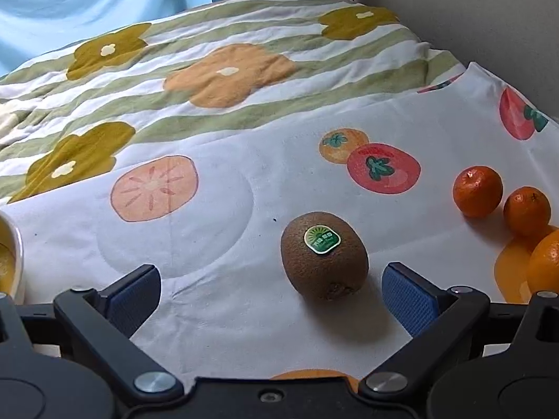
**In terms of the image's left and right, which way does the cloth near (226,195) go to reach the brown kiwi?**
right

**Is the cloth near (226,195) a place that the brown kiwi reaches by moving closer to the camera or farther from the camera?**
farther

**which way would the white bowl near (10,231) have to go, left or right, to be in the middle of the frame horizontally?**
right

